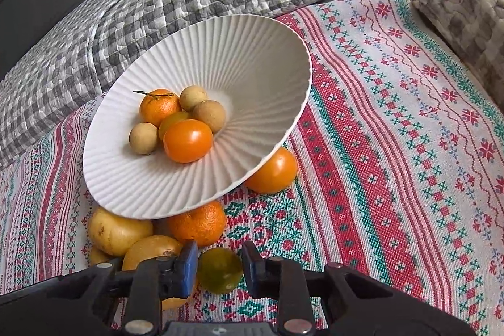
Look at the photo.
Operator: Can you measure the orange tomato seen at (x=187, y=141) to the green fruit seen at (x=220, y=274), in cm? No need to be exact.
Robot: 9 centimetres
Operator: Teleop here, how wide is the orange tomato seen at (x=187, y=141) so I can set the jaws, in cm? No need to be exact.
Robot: 4 centimetres
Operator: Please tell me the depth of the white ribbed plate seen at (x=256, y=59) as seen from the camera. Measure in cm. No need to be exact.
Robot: 21 centimetres
